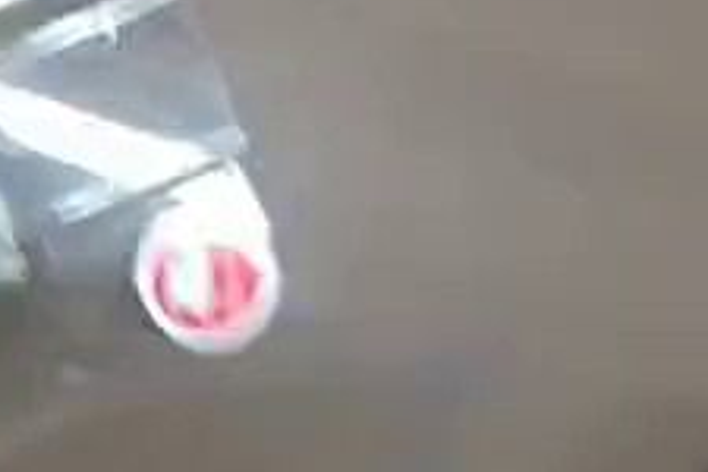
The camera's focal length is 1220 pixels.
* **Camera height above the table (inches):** 24
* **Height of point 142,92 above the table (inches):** 0
